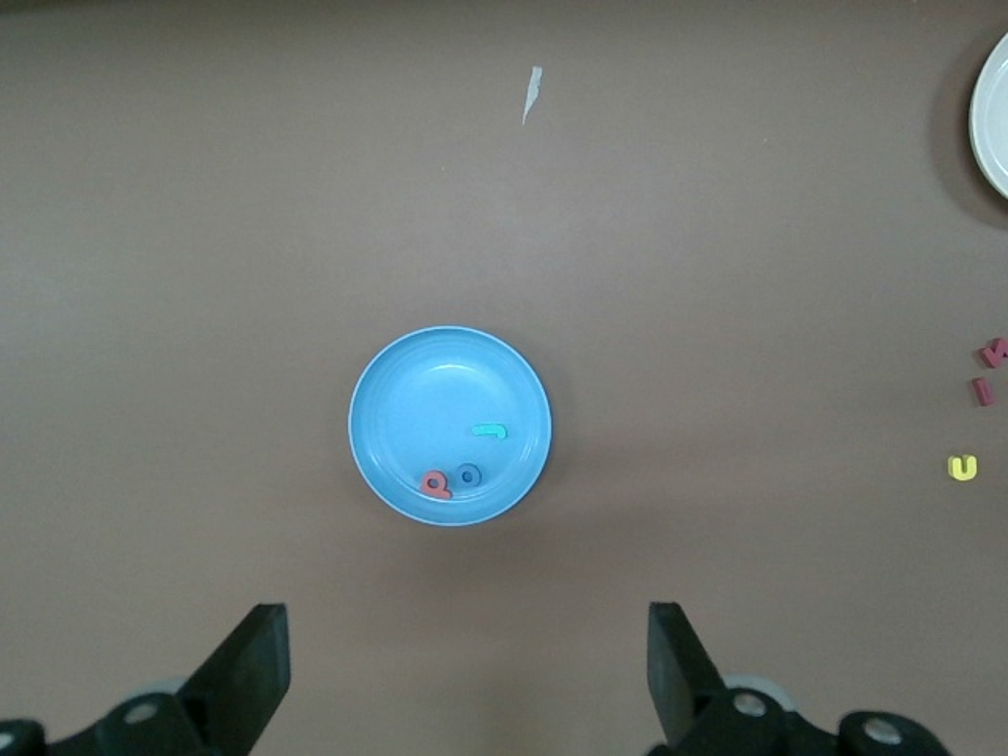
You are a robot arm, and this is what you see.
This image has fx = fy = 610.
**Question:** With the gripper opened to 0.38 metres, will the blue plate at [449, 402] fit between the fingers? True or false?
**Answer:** true

